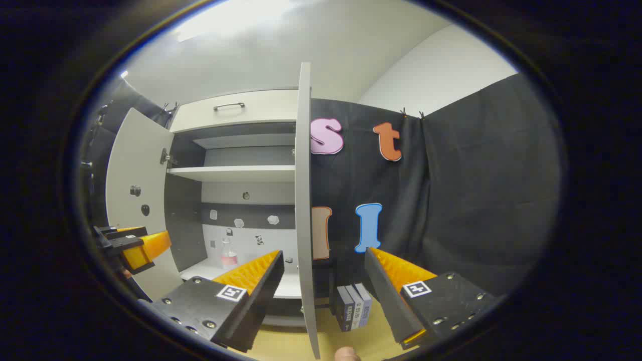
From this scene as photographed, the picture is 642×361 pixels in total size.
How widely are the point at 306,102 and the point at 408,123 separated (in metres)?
0.889

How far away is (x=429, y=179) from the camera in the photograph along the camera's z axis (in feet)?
2.371

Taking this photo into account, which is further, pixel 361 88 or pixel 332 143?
pixel 361 88

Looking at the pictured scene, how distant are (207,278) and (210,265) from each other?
0.454ft

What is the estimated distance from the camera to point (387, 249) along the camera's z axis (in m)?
0.688

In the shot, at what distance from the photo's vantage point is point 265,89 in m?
0.445

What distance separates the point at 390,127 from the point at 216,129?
0.842 m

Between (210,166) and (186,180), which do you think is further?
(210,166)

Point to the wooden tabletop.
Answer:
(281, 346)

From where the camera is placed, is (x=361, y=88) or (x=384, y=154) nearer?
(x=384, y=154)

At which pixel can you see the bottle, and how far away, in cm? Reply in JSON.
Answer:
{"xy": [228, 254], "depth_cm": 42.5}

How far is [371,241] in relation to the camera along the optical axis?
2.283 ft

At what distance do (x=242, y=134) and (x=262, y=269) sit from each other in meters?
0.521

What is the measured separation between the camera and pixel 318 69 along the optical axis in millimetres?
1353

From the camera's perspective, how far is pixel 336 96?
6.136ft

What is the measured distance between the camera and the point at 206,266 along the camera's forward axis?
0.495m

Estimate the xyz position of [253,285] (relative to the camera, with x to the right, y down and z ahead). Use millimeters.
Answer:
(-46, 77, 81)

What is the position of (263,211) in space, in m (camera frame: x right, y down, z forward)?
(-0.258, 0.138, 0.665)

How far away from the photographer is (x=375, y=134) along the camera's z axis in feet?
2.597
